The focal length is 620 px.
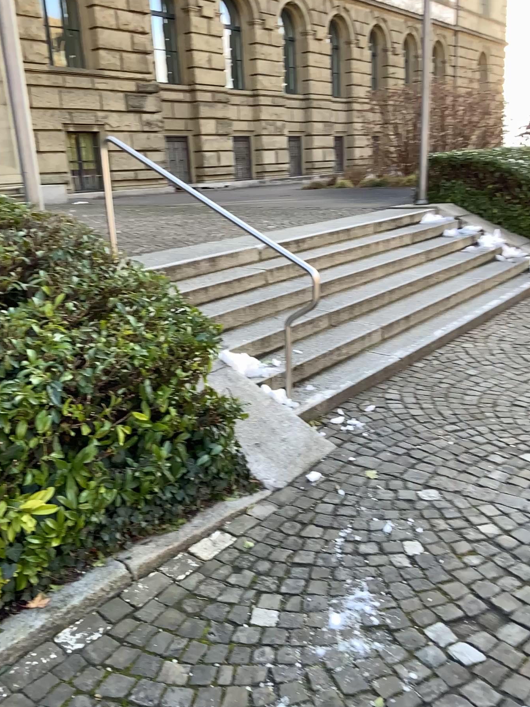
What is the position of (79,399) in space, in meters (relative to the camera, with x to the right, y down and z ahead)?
(-0.77, 0.19, 2.58)

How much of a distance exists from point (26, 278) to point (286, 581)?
187 cm

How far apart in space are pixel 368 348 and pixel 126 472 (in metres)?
2.80

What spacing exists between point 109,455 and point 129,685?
88 cm

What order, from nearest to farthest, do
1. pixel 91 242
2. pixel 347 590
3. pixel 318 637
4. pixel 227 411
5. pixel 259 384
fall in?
pixel 318 637 < pixel 347 590 < pixel 227 411 < pixel 91 242 < pixel 259 384

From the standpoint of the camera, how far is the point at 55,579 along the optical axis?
2.43 meters

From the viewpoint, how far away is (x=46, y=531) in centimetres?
233

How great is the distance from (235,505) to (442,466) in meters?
1.16

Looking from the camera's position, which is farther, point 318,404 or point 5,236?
point 318,404

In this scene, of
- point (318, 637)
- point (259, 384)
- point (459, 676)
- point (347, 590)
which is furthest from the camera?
point (259, 384)

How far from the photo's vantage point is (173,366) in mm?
2920

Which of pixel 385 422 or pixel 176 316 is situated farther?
pixel 385 422

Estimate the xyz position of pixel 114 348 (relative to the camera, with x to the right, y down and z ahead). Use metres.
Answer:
(-0.64, -0.02, 2.65)

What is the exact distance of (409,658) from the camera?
6.85 ft

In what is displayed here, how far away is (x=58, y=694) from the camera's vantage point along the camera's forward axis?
2.02m

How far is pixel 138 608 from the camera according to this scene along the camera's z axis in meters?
2.38

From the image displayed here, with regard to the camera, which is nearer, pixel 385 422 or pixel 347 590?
pixel 347 590

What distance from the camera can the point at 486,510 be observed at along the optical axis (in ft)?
9.65

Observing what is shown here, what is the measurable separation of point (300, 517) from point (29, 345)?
146 cm

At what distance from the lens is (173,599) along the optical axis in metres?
2.43

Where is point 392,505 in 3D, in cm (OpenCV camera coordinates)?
(62, 74, 305)

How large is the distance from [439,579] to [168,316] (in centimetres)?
169

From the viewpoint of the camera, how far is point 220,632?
2.25 meters
